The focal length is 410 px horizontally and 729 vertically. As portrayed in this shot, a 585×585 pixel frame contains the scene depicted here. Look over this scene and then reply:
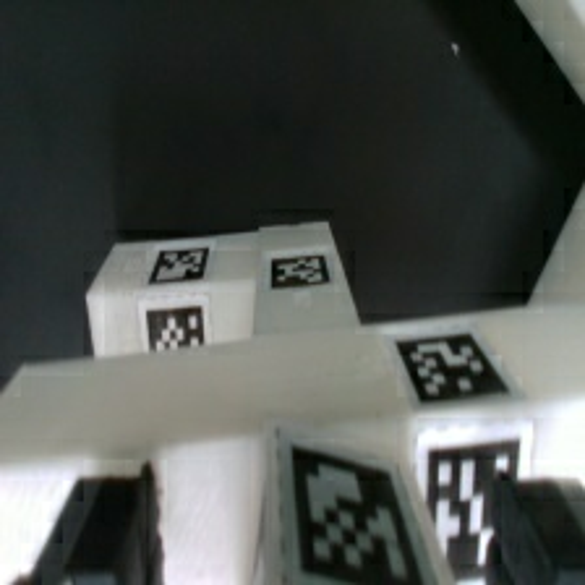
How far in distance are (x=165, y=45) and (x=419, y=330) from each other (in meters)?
0.115

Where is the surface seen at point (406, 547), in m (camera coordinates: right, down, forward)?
(0.018, 0.024, 0.068)

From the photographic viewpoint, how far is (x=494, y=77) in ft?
0.555

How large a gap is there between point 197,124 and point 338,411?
0.106 meters

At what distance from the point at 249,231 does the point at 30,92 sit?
90mm

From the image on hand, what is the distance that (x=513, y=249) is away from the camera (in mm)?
183

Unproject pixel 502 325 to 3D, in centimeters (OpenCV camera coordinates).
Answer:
(5.5, 0.6, 11.1)

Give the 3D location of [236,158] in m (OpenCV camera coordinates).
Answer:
(-0.025, -0.030, 0.170)

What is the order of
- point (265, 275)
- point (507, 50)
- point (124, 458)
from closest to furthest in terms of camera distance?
point (124, 458) < point (265, 275) < point (507, 50)

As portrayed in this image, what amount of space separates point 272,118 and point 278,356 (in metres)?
0.081

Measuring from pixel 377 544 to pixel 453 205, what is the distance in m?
0.131

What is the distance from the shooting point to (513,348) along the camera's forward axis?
10.3 cm

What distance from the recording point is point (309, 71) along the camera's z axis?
166mm

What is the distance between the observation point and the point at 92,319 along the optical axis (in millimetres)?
150

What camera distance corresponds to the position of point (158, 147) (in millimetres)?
168

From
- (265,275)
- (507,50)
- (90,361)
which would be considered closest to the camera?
(90,361)

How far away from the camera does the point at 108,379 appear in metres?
0.102

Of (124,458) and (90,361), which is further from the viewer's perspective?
(90,361)

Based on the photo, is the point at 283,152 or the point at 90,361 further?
the point at 283,152

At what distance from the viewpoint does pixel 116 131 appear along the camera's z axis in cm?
16.6

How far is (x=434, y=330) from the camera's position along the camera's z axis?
109 millimetres

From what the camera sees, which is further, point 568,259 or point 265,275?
point 568,259
